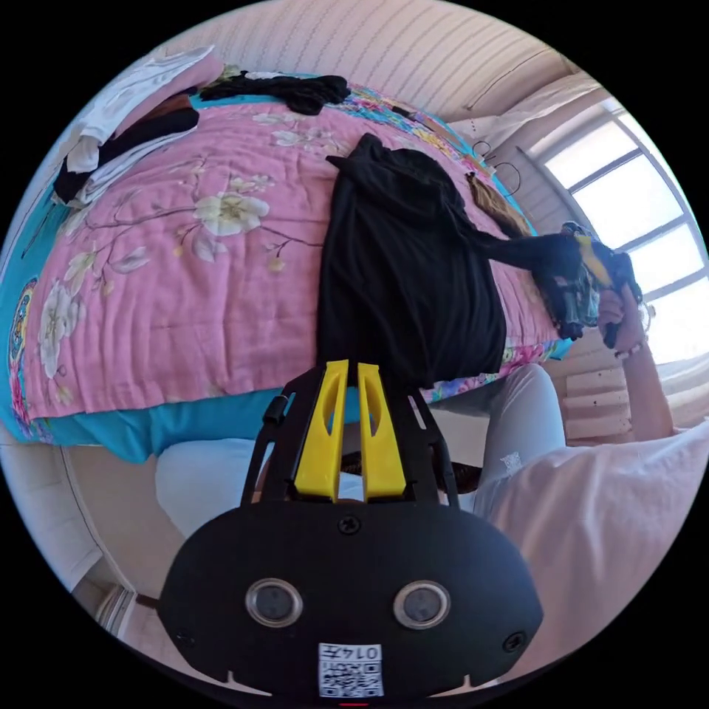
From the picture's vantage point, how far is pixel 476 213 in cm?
48.5

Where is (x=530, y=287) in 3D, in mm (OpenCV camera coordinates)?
(560, -240, 514)

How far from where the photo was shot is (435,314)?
0.969 feet

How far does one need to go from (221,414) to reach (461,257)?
1.528 feet

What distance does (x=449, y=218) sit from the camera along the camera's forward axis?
332mm

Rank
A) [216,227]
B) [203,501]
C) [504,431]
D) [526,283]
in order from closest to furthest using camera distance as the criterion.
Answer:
[203,501], [216,227], [504,431], [526,283]

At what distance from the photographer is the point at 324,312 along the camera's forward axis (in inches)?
8.72

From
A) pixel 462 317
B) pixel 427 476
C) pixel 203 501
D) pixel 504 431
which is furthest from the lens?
pixel 504 431

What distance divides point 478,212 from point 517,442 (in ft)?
2.162

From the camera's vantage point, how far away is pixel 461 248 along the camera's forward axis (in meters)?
0.353

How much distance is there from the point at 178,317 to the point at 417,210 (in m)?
0.415

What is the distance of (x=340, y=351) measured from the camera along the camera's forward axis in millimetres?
231

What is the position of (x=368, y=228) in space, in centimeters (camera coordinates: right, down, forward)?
(1.6, -19.6, 27.1)

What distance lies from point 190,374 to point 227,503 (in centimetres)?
13.7

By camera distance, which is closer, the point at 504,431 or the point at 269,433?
the point at 269,433

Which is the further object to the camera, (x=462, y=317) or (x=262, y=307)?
(x=462, y=317)

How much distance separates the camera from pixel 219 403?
194mm

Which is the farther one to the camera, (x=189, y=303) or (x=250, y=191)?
(x=250, y=191)

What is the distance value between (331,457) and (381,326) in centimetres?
20.3

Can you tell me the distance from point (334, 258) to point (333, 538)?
262 millimetres

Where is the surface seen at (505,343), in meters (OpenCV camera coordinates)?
(0.330, -0.042, 0.399)

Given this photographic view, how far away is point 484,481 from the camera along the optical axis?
312 mm

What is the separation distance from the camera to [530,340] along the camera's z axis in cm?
45.5
